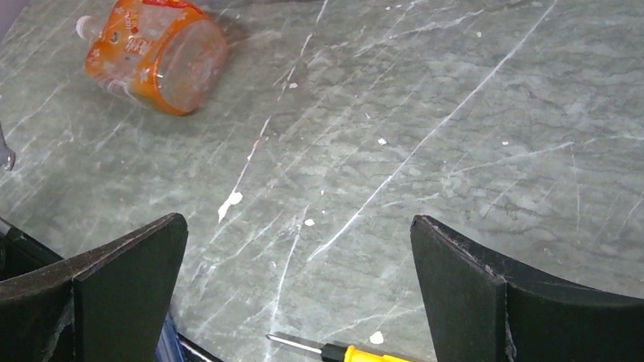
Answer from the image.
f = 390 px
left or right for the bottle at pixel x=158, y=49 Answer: Should be left.
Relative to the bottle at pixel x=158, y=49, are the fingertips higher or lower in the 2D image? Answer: The fingertips are lower in the 2D image.
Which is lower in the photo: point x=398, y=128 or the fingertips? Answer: The fingertips are lower in the photo.
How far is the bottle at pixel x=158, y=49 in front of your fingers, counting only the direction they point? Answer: Estimated 24.5 centimeters.
